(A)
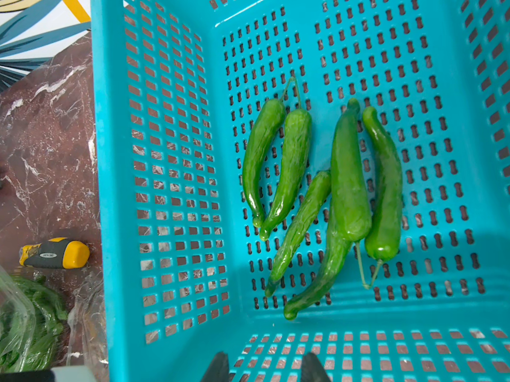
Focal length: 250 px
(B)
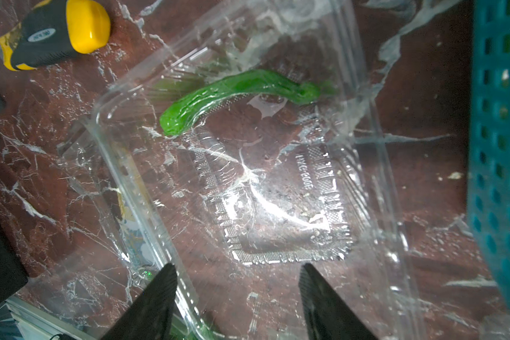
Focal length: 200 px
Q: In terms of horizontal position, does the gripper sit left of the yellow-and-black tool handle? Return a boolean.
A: false
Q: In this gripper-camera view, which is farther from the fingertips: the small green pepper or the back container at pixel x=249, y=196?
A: small green pepper
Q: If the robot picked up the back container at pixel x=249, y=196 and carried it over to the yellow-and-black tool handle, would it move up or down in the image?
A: up
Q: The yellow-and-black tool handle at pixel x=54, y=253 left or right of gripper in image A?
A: left
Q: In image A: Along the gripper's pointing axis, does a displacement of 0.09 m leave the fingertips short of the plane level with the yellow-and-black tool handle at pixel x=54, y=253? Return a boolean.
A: true
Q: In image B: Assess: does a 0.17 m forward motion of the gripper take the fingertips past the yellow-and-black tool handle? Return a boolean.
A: true
